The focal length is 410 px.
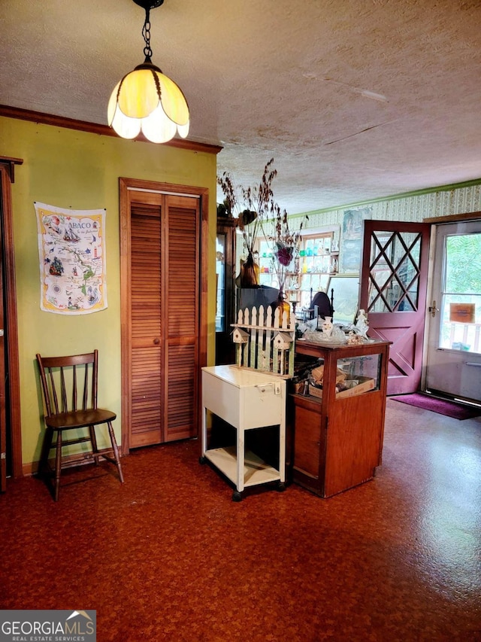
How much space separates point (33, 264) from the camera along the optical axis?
9.18ft

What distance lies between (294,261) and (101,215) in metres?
4.58

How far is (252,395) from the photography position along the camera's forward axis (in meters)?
2.52

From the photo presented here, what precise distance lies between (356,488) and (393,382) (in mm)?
2538

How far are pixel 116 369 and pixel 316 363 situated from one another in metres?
1.53

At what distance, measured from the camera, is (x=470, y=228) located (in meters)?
4.62

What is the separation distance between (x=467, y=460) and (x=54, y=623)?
3011 mm

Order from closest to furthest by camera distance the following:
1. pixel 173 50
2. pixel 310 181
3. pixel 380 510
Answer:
pixel 173 50, pixel 380 510, pixel 310 181

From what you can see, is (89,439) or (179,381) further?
(179,381)

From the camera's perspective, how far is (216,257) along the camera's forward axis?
150 inches

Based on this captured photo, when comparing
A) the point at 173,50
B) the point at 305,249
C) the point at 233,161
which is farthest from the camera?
the point at 305,249

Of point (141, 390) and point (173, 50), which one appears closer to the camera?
point (173, 50)

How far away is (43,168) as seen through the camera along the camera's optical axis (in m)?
2.79

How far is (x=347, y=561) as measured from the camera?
6.63ft

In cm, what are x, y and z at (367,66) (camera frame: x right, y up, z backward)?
(65, 130, -208)

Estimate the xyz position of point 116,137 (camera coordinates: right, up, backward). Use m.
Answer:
(-0.92, 1.36, -3.02)

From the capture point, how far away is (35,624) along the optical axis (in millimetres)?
1620

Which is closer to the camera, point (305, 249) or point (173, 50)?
point (173, 50)

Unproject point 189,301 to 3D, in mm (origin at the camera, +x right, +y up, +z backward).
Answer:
(-426, 164, -3418)

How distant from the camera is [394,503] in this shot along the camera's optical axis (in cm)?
257

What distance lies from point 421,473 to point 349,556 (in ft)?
4.00

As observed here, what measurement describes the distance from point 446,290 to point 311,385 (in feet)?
10.4

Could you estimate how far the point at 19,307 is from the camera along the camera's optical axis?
2775mm
